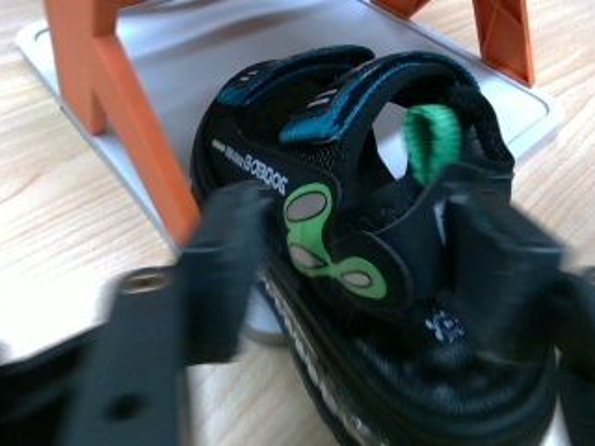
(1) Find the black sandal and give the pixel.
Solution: (350, 186)
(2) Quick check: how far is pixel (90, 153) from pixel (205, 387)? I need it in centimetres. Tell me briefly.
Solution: Measured point to point, pixel (90, 153) and pixel (205, 387) are 13.6 centimeters apart.
